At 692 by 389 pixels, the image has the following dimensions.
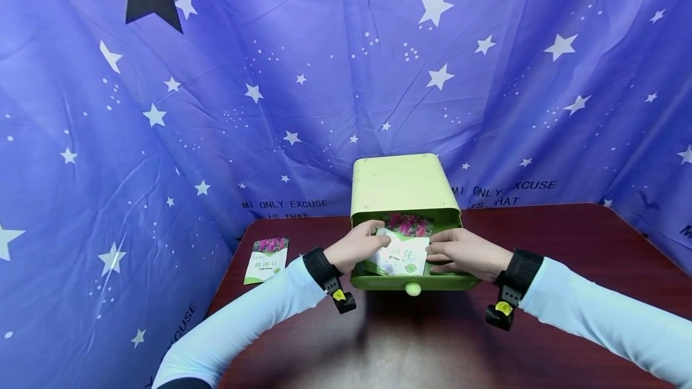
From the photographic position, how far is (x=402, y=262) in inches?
17.94

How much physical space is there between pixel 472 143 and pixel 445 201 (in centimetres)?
25.7

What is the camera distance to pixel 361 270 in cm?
46.4

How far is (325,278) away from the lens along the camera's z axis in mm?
340

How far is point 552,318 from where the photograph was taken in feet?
0.895

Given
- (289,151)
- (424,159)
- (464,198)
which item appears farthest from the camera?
(464,198)

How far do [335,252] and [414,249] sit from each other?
0.598 ft

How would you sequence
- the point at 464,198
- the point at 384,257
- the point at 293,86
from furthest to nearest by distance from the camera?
the point at 464,198 → the point at 293,86 → the point at 384,257

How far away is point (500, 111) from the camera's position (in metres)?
0.559

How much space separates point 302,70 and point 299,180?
317 mm

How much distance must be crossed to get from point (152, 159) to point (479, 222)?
2.774 ft

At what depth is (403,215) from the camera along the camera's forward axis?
521mm

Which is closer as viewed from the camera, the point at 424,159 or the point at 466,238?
the point at 466,238

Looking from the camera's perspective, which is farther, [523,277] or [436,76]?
[436,76]

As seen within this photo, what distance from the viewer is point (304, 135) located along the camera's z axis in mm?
605

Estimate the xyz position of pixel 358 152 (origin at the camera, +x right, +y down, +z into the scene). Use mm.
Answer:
(51, -115, 635)

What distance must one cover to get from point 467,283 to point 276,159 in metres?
0.533

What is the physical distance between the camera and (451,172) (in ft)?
2.253

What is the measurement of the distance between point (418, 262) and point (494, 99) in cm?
40.1

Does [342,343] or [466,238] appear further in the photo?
[342,343]

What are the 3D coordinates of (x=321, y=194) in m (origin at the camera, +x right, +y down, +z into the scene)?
(-0.048, 0.002, 0.737)

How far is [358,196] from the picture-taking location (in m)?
0.511

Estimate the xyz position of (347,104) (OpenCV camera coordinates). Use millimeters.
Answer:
(21, -216, 550)
